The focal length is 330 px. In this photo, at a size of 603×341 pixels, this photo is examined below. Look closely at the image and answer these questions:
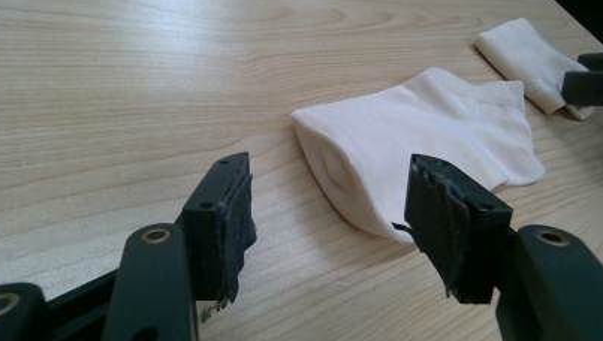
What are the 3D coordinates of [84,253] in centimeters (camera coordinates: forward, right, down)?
(10.1, -6.9, 2.6)

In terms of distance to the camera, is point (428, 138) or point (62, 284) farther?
point (428, 138)

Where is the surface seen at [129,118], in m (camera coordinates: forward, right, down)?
(0.131, -0.070, -0.021)

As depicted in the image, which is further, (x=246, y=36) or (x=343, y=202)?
(x=246, y=36)

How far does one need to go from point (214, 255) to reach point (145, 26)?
0.460 ft

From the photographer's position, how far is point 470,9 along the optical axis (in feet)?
1.043

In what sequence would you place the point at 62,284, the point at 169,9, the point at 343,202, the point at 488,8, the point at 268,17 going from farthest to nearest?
the point at 488,8, the point at 268,17, the point at 169,9, the point at 343,202, the point at 62,284

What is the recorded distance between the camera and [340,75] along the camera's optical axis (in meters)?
0.193

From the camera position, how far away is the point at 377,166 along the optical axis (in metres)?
0.153

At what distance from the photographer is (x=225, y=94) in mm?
155

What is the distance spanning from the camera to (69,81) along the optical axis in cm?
13.1

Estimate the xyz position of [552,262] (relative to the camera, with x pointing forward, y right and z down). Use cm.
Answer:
(5.9, 4.6, 1.7)

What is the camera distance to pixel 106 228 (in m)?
0.107

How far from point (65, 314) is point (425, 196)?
3.36 inches

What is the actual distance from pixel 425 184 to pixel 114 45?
147 millimetres

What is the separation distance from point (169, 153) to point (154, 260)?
0.077m

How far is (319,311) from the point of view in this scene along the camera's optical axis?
0.117 meters

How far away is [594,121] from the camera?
0.280 metres

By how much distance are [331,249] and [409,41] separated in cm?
18.4

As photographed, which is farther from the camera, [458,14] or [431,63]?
[458,14]

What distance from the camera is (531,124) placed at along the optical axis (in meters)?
0.241

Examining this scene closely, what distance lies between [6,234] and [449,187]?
0.128 m

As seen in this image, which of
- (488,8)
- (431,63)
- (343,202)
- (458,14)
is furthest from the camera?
(488,8)
